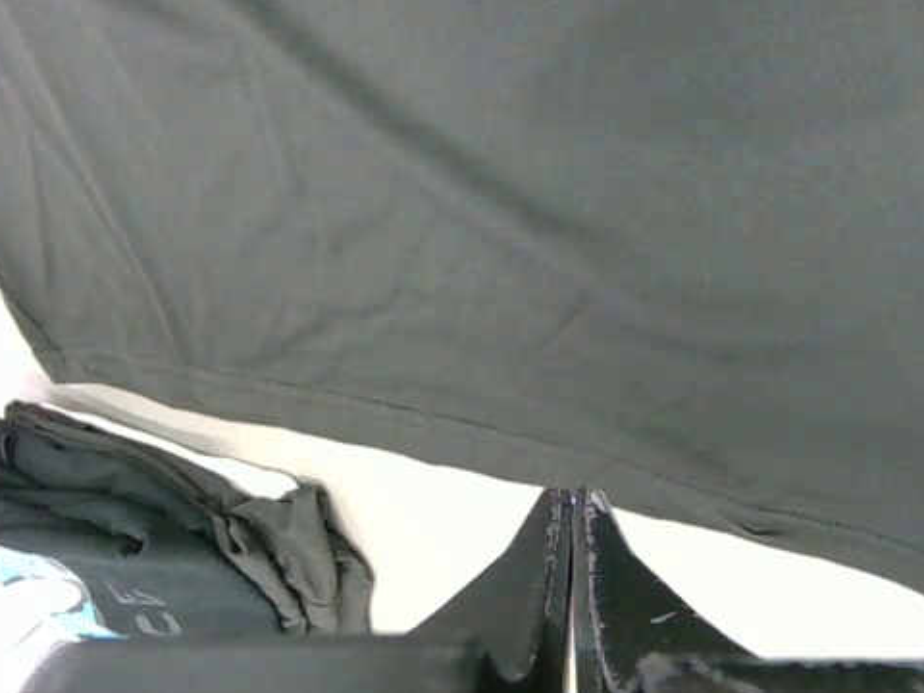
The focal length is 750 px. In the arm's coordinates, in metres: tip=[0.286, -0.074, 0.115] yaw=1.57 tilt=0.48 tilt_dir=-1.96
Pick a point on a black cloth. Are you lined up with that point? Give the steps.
Black cloth: pixel (770, 247)
Going straight down, the gripper lands at: (724, 282)
Gap right in the picture ≈ 0.011 m
Gap up in the picture ≈ 0.013 m
Picture right, in the arm's axes = (cos(yaw), sin(yaw)) = (cos(1.57), sin(1.57)) = (0.001, 1.000)
Picture up, in the arm's axes = (-sin(yaw), cos(yaw)) = (-1.000, 0.001)
Move = gap right × picture right + gap up × picture up = 0.011 × (0.001, 1.000) + 0.013 × (-1.000, 0.001) = (-0.013, 0.011) m
Goal = tip + move = (0.286, -0.074) + (-0.013, 0.011) = (0.273, -0.063) m
Length of the move = √((-0.013)² + 0.011²) = 0.017 m
Lined up (within 0.02 m)? 0.017 < 0.02, so yes
